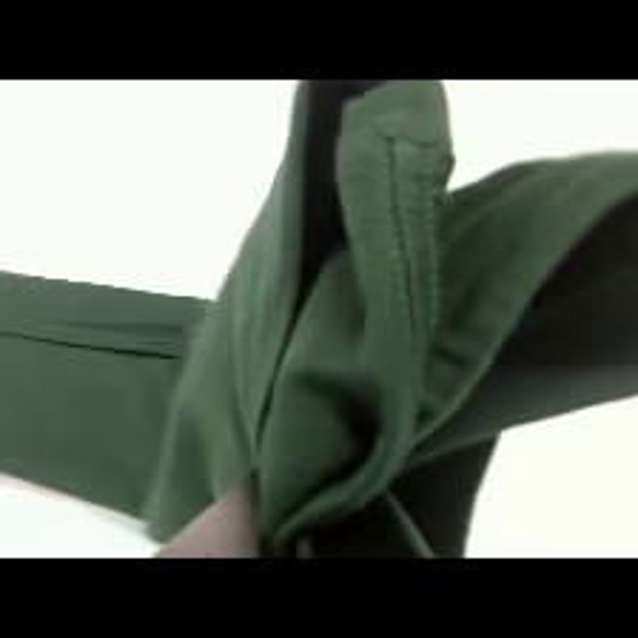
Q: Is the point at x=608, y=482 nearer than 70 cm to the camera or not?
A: yep
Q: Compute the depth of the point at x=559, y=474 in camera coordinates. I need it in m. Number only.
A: 0.323
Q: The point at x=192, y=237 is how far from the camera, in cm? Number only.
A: 41.1
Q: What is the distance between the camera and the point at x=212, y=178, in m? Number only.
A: 0.401
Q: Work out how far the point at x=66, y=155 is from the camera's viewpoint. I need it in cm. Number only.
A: 46.4
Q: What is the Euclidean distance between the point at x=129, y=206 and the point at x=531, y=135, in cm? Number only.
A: 24.7
